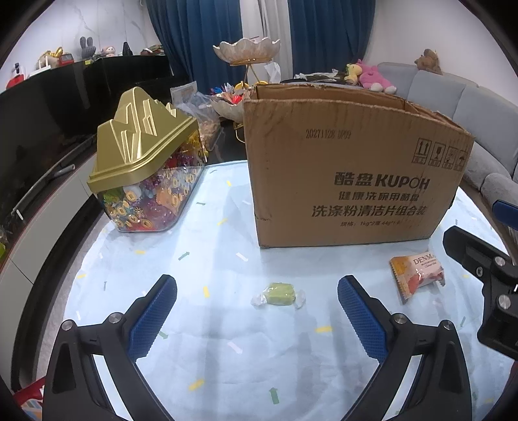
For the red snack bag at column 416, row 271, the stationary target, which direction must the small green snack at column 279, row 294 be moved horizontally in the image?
Right.
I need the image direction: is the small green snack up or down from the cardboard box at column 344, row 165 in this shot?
Down.
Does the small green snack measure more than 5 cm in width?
No.
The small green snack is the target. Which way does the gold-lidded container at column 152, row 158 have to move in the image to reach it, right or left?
Right.
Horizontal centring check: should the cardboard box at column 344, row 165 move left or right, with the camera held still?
Left.
